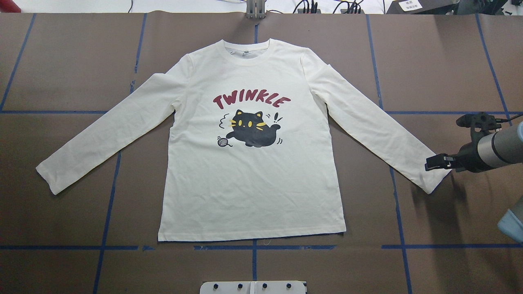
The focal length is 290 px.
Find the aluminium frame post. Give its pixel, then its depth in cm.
(255, 9), 99.0 cm
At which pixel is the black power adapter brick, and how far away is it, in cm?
(438, 7), 112.3 cm
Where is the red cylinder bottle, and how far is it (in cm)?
(6, 6), 110.9 cm
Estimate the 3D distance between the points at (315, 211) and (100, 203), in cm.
59.7
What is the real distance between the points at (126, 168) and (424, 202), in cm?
85.9
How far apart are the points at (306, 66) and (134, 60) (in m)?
0.584
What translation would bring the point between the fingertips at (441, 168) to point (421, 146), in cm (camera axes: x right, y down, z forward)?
-2.7, -6.0, 5.3
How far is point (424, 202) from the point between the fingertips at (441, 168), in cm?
10.9
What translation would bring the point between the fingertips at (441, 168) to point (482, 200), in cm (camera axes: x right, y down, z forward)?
12.4, 9.4, 0.9
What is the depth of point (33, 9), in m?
1.170
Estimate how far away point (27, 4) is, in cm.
117.8
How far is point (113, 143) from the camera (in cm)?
85.2
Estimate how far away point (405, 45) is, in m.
0.996
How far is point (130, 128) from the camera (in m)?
0.874
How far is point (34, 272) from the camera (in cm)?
73.2
